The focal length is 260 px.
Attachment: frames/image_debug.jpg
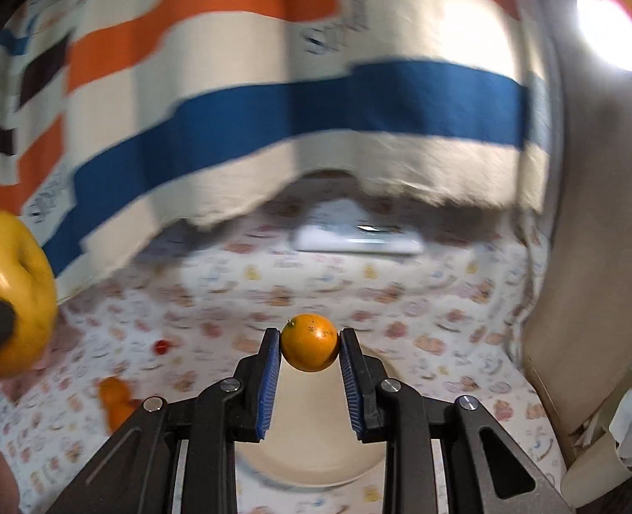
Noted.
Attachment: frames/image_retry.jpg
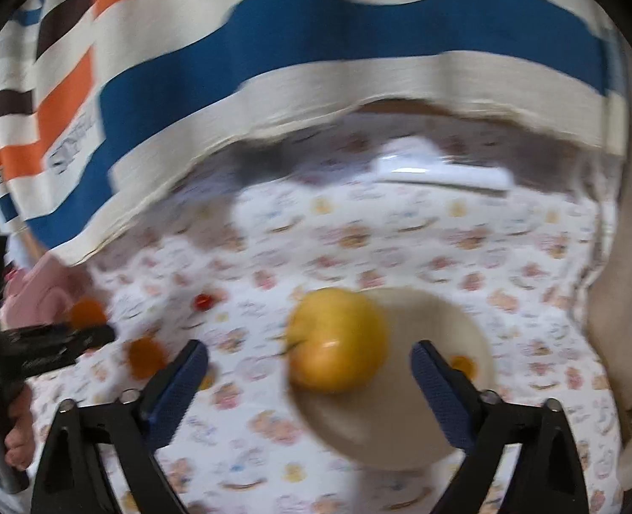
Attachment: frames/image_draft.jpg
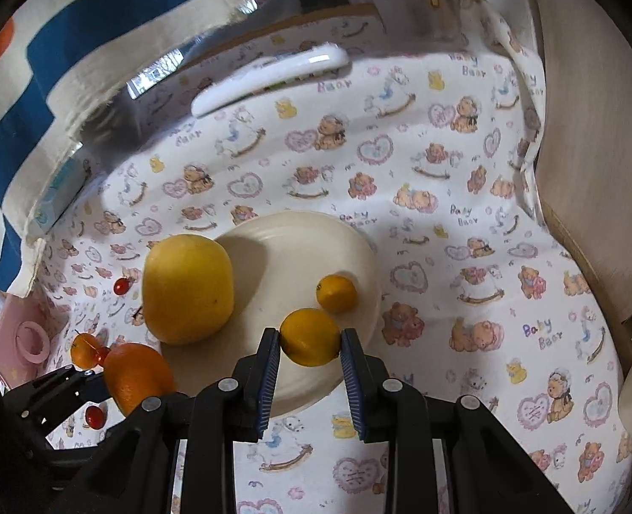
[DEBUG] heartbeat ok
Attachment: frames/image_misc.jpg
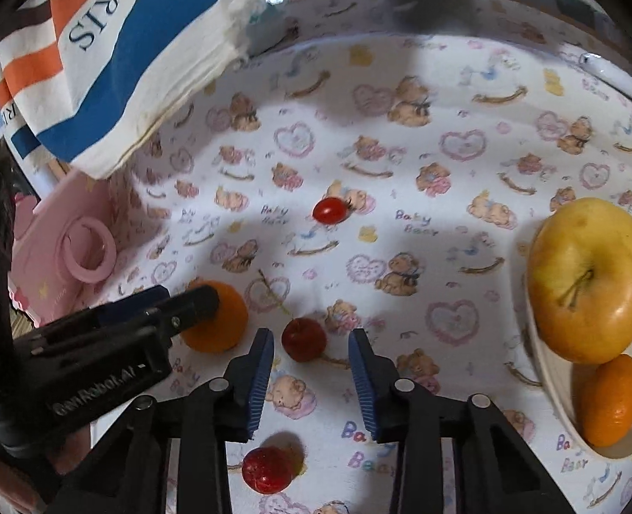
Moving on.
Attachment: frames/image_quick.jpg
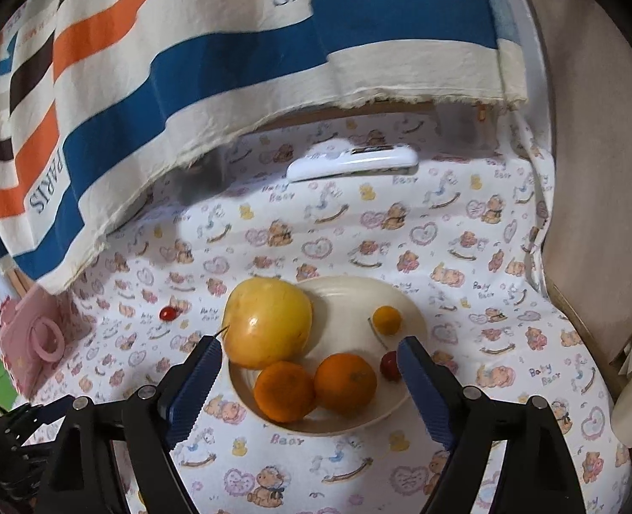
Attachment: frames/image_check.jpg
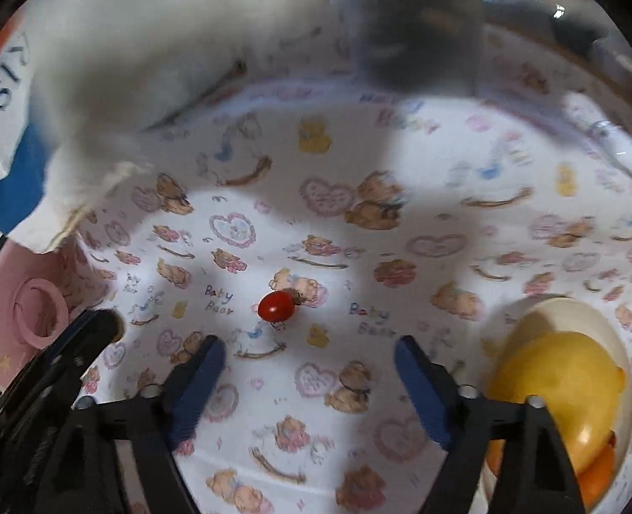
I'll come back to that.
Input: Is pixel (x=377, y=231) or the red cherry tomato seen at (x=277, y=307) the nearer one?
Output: pixel (x=377, y=231)
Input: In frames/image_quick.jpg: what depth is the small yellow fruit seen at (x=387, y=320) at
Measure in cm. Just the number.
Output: 24.2
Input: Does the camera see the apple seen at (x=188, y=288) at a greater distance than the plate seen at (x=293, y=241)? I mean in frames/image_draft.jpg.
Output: no
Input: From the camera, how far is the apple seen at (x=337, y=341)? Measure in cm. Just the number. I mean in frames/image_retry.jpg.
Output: 17.2
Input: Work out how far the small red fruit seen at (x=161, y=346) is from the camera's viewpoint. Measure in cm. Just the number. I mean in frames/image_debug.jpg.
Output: 33.2
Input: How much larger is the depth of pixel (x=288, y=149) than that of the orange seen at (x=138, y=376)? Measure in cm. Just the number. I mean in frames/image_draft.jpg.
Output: 11.8
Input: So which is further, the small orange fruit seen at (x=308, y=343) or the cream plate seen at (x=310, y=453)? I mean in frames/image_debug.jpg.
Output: cream plate
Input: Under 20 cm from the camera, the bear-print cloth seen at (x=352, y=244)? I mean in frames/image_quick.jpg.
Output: no
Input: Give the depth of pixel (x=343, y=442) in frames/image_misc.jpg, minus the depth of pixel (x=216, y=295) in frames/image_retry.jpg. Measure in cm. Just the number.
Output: -23.2
